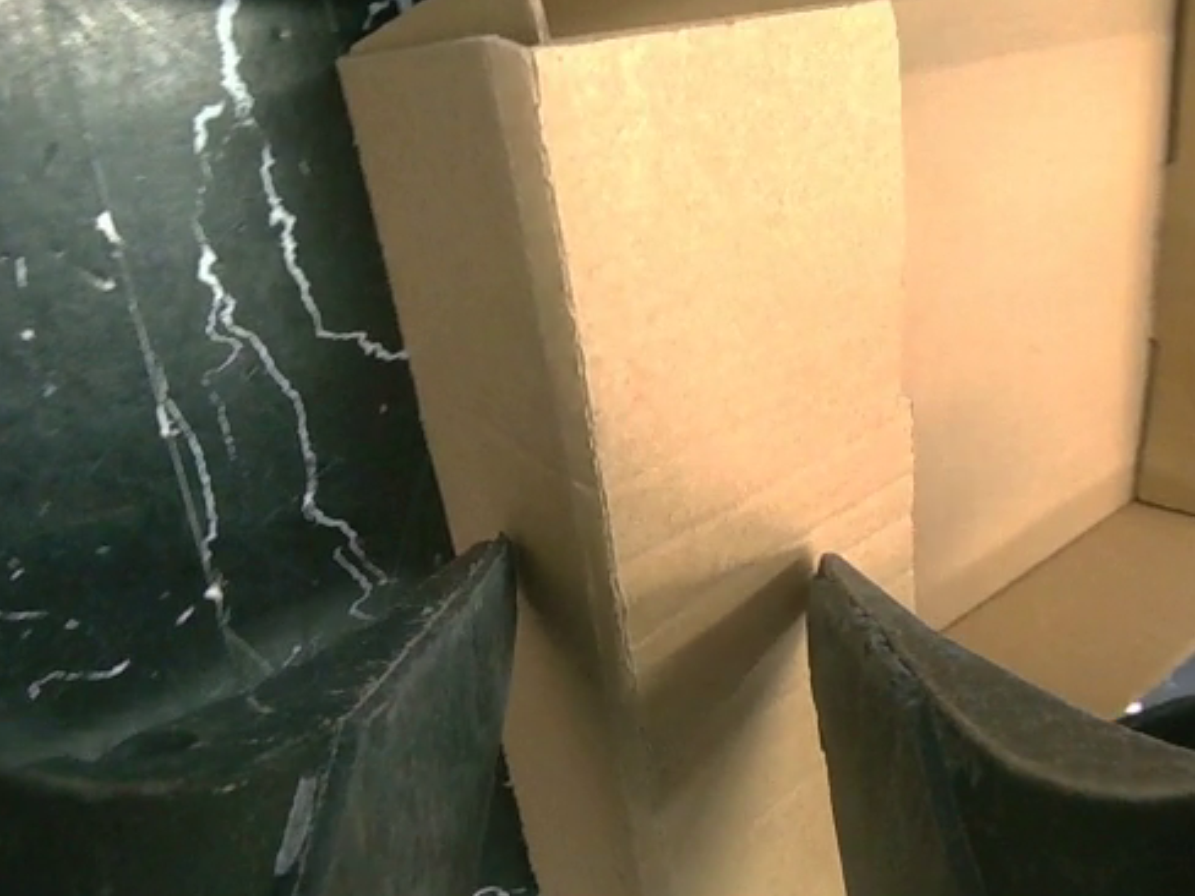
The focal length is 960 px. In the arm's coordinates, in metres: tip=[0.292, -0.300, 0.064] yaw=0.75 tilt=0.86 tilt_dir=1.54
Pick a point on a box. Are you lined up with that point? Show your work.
Box: pixel (809, 331)
Where the gripper would land if lowered vertically: (656, 571)
Error right in the image ≈ 0.014 m
Error up in the image ≈ 0.038 m
Image right, in the arm's axes = (cos(yaw), sin(yaw)) = (cos(0.75), sin(0.75)) = (0.732, 0.682)
Image up, in the arm's axes = (-sin(yaw), cos(yaw)) = (-0.682, 0.732)
Move = error right × image right + error up × image up = 0.014 × (0.732, 0.682) + 0.038 × (-0.682, 0.732) = (-0.016, 0.037) m
Target = tip + move = (0.292, -0.300) + (-0.016, 0.037) = (0.276, -0.263) m
Length of the move = √((-0.016)² + 0.037²) = 0.040 m
Lined up (within 0.02 m)? 0.040 ≥ 0.02, so no
